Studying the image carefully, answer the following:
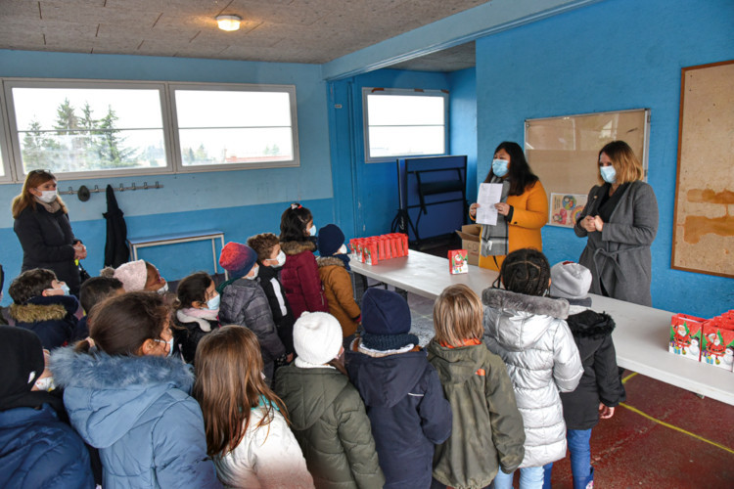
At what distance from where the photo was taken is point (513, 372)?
1.75m

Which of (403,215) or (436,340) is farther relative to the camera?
(403,215)

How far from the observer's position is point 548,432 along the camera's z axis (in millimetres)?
1758

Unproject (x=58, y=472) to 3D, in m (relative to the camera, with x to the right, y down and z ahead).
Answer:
(-0.73, 0.54, 1.15)

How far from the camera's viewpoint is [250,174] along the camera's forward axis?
6672mm

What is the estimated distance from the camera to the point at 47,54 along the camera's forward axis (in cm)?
539

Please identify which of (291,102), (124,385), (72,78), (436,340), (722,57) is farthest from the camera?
(291,102)

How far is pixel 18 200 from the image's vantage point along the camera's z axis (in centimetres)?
351

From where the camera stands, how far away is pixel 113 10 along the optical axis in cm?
398

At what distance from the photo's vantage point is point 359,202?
7.63 meters

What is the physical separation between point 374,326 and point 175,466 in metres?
0.69

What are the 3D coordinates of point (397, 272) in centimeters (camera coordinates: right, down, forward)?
(21, 19, 331)

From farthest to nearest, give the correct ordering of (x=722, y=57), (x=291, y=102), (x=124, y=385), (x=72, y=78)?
(x=291, y=102), (x=72, y=78), (x=722, y=57), (x=124, y=385)

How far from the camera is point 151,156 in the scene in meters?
6.09

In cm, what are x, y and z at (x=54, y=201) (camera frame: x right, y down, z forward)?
(-237, -32, 366)

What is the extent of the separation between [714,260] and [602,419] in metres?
1.50

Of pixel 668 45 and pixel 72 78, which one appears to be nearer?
pixel 668 45

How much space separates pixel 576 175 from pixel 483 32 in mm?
1545

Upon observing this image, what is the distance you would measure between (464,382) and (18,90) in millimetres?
5995

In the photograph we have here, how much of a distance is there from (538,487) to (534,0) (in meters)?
3.55

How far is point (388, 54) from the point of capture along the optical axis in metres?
5.55

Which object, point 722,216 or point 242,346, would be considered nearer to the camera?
point 242,346

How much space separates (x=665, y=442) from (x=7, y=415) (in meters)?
2.75
